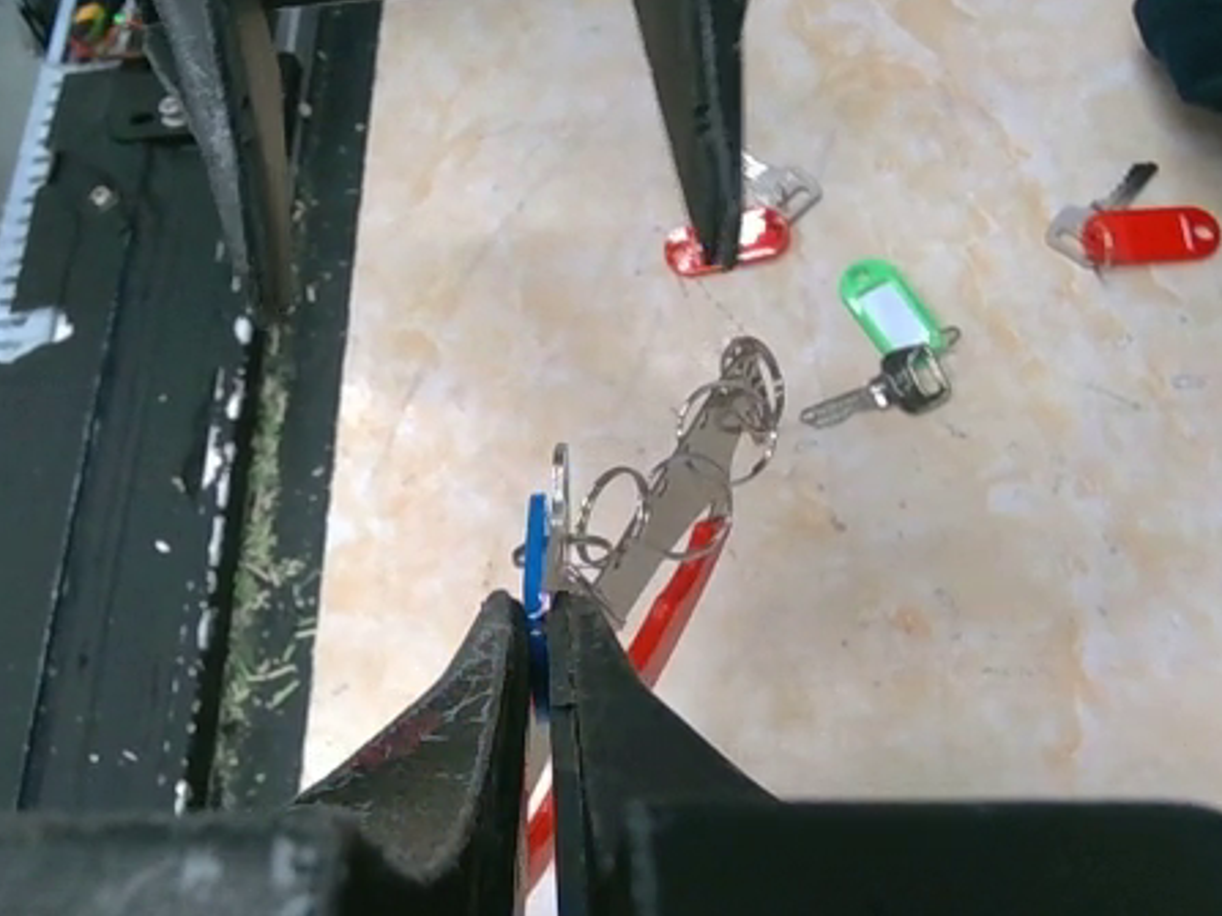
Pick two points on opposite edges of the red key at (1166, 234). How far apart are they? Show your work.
Real size ~ 5.0 cm
Opposite edges: (1081, 240), (1220, 231)
Size in the image = sqrt((1220 - 1081)**2 + (240 - 231)**2) = 139 px
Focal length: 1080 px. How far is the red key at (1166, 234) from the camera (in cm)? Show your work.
Distance from the camera = focal length * real size / size in the image = 1080 * 5.0 / 139 = 38.8 cm
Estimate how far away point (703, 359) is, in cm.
40.3
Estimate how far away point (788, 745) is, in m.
0.347
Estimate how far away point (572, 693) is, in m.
0.104
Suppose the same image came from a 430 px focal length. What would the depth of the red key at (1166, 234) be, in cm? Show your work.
Distance from the camera = focal length * real size / size in the image = 430 * 5.0 / 139 = 15.5 cm
